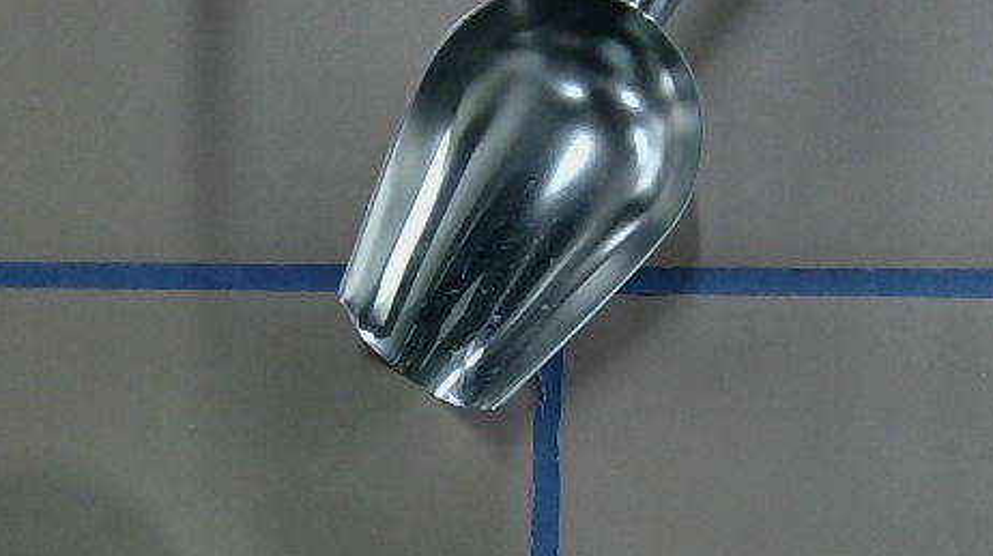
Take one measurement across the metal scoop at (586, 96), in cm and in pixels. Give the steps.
True size: about 9.1 cm
Edge pixels: (454, 30), (700, 153)
Size in the image = sqrt((700 - 454)^2 + (153 - 30)^2) = 275 px
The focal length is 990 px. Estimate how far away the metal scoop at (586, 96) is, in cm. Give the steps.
Distance = focal length * true size / size in the image = 990 * 9.1 / 275 = 32.8 cm
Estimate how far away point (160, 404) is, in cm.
37.5
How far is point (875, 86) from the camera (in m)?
0.356
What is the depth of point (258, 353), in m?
0.372
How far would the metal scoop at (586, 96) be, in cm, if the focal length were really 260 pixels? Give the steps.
Distance = focal length * true size / size in the image = 260 * 9.1 / 275 = 8.6 cm
